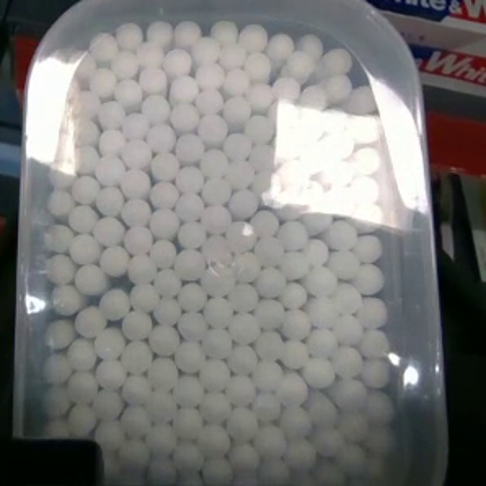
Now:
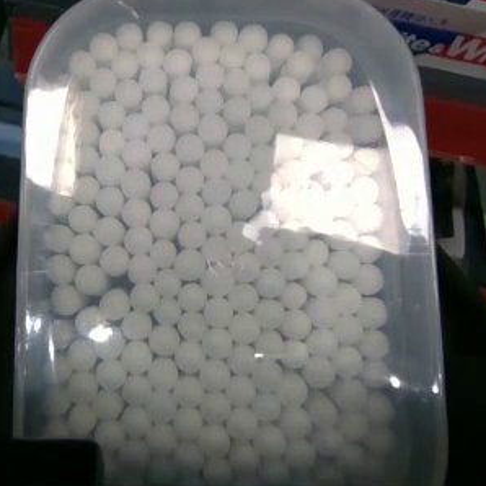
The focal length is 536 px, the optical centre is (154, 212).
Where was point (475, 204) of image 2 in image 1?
[463, 219]
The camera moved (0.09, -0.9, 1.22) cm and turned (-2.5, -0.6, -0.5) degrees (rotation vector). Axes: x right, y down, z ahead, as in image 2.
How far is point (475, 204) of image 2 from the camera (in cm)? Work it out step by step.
In image 1: (463, 219)
Lens distortion: too large to triangulate
Depth ≈ 73.5 cm
